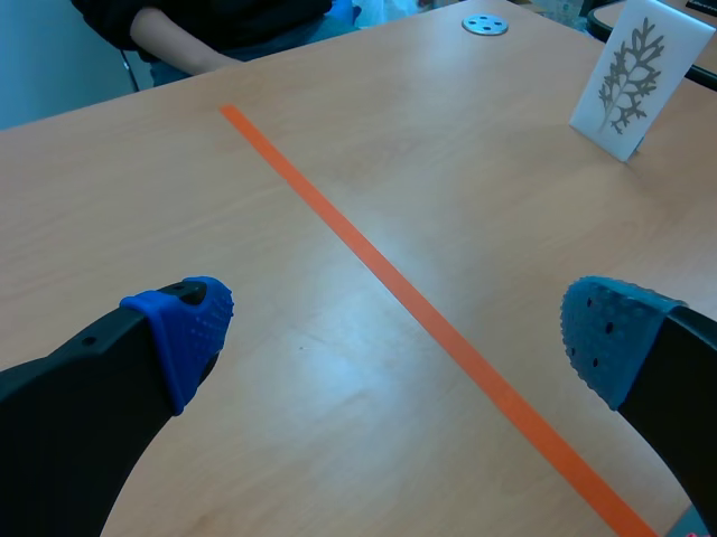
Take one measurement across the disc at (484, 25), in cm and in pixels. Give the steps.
Real size ≈ 7.8 cm
Endpoints: (462, 25), (508, 25)
Size in pixels = 508 − 462 = 46 px
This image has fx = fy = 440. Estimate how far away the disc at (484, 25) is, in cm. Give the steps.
Distance from the camera = focal length × real size ÷ size in pixels = 440 × 7.8 ÷ 46 = 74.6 cm
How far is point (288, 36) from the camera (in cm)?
90.7
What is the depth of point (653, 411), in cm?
8.6
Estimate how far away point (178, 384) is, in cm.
9.5
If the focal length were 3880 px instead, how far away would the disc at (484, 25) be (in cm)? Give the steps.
Distance from the camera = focal length × real size ÷ size in pixels = 3880 × 7.8 ÷ 46 = 657.9 cm
